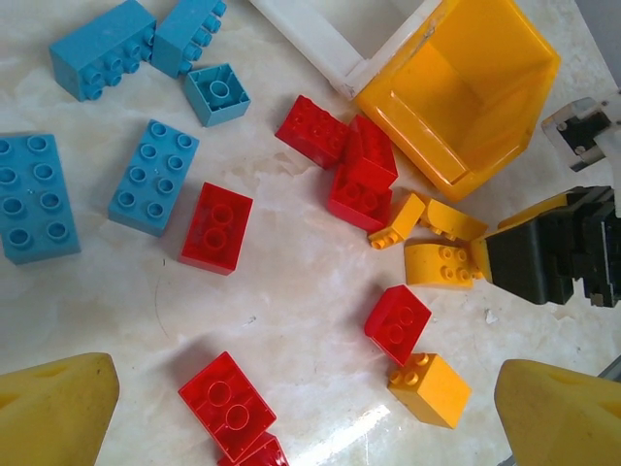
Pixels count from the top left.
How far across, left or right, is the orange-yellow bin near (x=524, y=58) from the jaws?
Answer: right 0.21 meters
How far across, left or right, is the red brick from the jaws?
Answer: left 0.04 meters
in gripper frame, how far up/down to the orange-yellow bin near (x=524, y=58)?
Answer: up 0.07 meters
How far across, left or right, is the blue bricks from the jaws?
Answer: left 0.09 meters
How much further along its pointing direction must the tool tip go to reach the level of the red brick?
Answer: 0.08 meters
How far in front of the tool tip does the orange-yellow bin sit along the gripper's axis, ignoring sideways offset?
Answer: 0.33 meters
